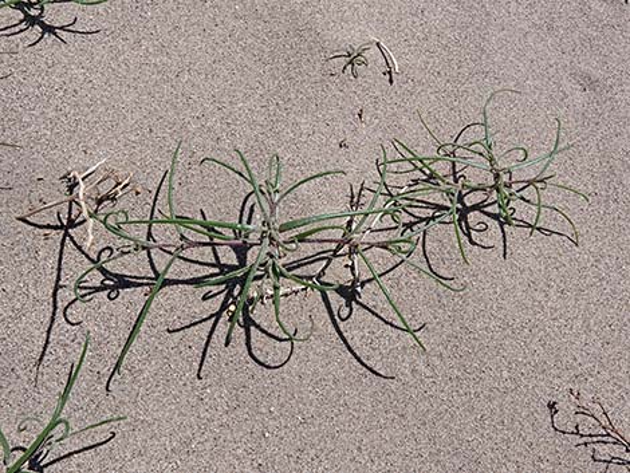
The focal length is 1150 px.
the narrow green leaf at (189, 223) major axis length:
4.2 inches.
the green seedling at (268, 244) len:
11.3 inches.
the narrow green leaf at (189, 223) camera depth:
35.4 inches.
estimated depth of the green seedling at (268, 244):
37.6 inches.
